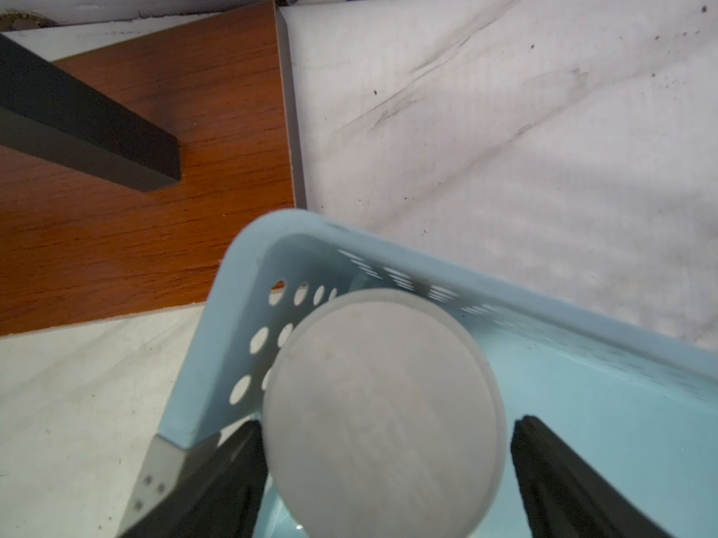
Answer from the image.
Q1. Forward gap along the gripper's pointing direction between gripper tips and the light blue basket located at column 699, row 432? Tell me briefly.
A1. Estimated 2.7 cm.

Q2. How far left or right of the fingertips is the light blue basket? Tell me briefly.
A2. Looks like 13.7 cm right.

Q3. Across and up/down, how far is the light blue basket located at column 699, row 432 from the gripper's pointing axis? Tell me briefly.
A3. Move 13.7 cm right and 3.5 cm down.

